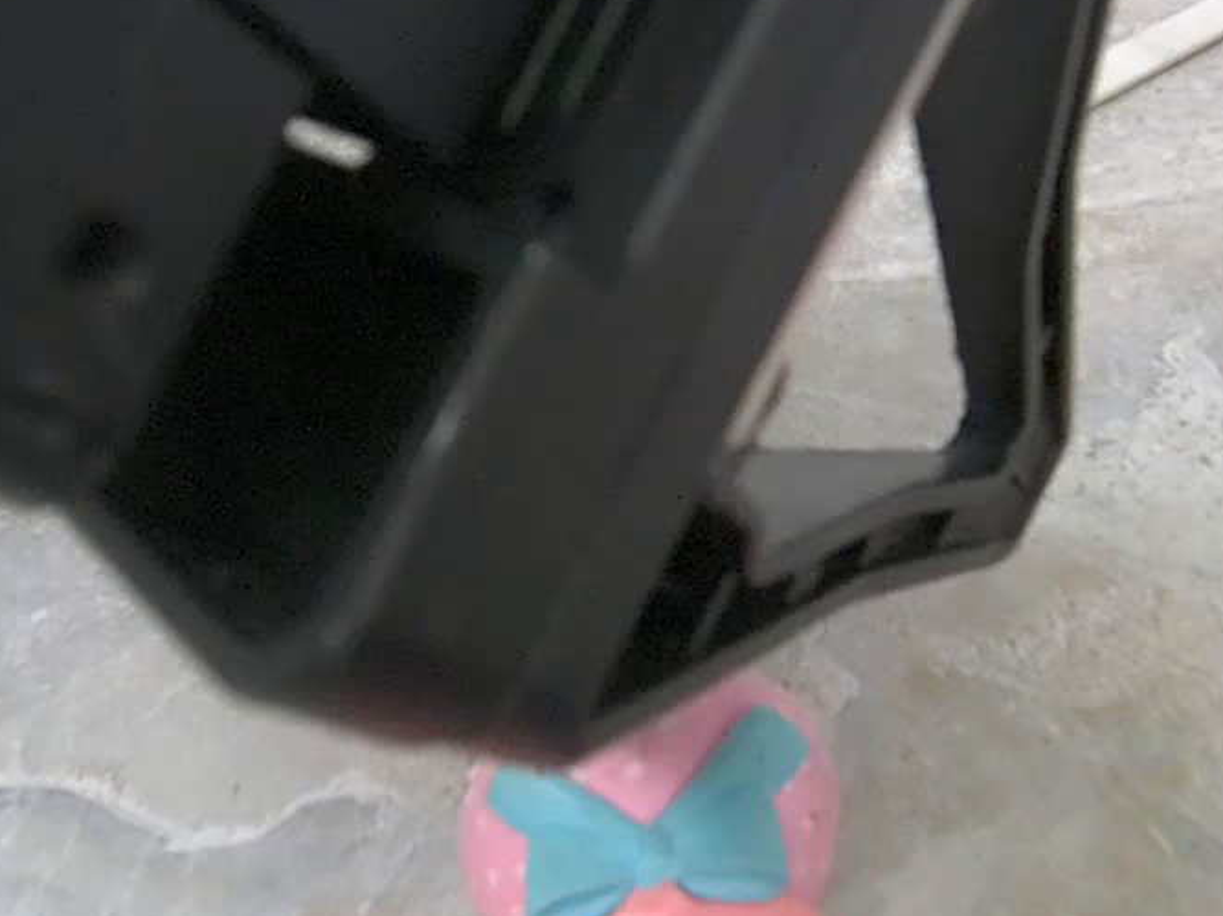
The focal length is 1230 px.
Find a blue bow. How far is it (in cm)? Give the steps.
Location: (605, 856)
Edge pixels: (527, 863), (778, 801)
Apparent span = √((778 - 527)² + (863 - 801)²) = 259 px
Real span ≈ 2.3 cm
Distance = focal length × real span / apparent span = 1230 × 2.3 / 259 = 10.9 cm
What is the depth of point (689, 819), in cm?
10.7
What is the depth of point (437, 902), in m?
0.14
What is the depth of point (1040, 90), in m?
0.08
